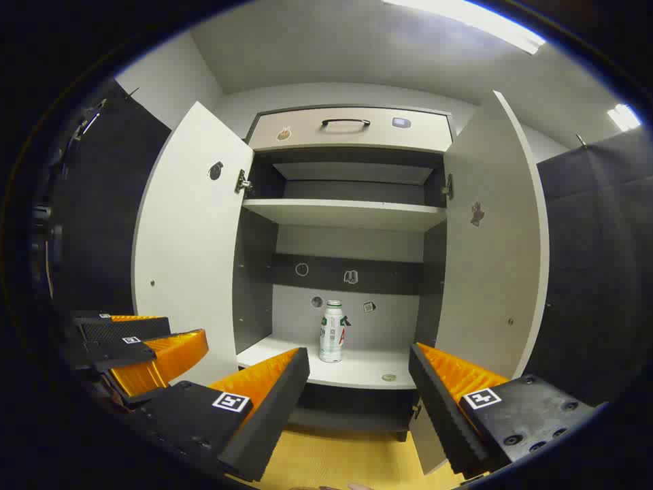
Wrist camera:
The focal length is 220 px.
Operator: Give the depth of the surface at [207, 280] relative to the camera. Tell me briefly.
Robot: Around 37.9 cm.
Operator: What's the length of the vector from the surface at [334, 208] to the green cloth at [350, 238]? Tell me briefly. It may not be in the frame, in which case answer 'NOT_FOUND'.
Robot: NOT_FOUND
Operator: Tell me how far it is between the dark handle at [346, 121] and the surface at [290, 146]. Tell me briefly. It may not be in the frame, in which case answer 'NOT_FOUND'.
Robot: About 15.7 cm, straight-line.
